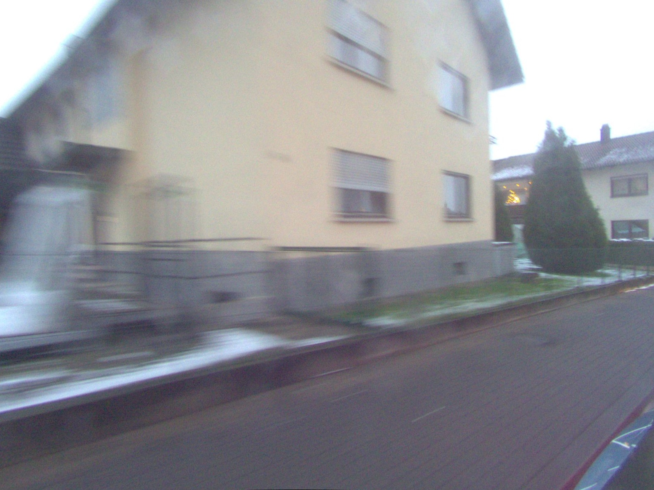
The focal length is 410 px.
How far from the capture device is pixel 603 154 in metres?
29.1

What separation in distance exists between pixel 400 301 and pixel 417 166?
358 cm

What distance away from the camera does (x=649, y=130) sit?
30913mm

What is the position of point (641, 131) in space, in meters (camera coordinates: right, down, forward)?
(22.97, -8.03, 31.39)

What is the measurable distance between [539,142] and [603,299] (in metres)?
8.16

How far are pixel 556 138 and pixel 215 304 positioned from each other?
49.6 ft

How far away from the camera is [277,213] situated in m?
6.45

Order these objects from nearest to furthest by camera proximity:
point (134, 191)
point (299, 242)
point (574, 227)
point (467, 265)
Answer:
point (299, 242), point (134, 191), point (467, 265), point (574, 227)

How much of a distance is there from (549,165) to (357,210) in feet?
38.0

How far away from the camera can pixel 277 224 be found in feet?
21.1

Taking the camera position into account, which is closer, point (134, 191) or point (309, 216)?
point (309, 216)

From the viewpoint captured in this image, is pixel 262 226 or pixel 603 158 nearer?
pixel 262 226

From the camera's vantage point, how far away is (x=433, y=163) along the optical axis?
34.5ft

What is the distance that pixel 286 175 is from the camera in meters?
6.60

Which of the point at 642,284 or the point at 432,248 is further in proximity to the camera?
the point at 642,284

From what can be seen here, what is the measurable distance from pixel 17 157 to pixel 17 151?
358 millimetres

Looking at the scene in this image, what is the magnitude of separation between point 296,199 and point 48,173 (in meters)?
8.69

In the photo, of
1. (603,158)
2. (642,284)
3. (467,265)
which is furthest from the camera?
(603,158)

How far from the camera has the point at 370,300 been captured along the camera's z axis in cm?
786

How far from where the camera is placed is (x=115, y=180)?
9.10 m

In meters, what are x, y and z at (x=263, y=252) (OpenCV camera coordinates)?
(-1.00, 0.12, 6.34)

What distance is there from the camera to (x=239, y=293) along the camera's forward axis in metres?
6.79

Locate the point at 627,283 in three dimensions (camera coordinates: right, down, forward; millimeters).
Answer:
(8865, 1105, 12689)
